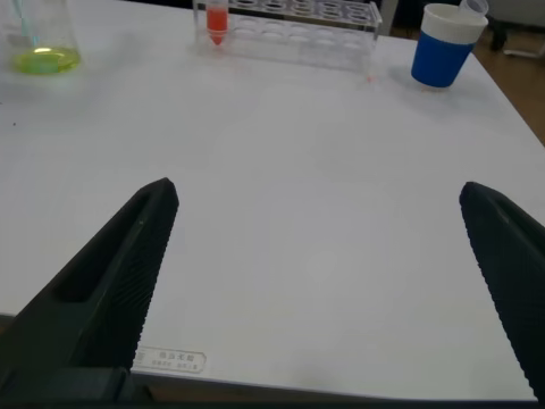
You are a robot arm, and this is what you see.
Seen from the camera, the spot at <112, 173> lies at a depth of 32.7cm.
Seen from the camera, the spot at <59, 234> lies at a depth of 27.6cm.
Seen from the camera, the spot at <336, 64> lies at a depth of 51.5cm.
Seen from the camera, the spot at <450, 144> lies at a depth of 40.3cm.
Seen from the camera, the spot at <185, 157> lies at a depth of 35.0cm.
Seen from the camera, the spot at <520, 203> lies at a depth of 34.1cm.
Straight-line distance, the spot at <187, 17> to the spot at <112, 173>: 38.7cm.
